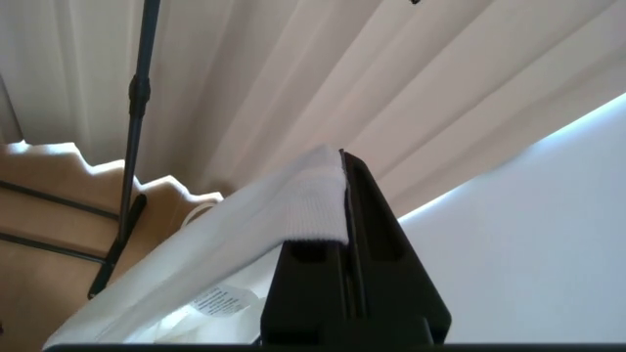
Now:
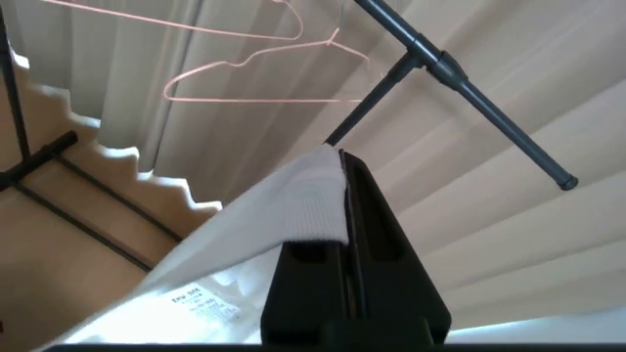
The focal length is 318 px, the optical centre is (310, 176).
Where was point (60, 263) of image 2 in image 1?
out of view
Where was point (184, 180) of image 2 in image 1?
[73, 148]
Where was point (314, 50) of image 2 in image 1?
out of view
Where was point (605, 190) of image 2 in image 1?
[481, 29]
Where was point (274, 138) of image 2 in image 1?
hidden
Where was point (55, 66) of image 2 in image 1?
out of view
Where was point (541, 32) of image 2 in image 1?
out of view
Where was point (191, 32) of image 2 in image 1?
out of view
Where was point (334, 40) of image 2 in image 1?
out of view
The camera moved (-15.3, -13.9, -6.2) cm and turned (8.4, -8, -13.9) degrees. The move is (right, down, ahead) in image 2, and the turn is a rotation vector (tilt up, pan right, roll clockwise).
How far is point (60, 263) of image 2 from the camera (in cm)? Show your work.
In image 1: out of view, so can't triangulate
Estimated depth ≈ 107.3 cm
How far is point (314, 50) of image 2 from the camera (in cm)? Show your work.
In image 1: out of view, so can't triangulate
Estimated depth ≈ 79.1 cm
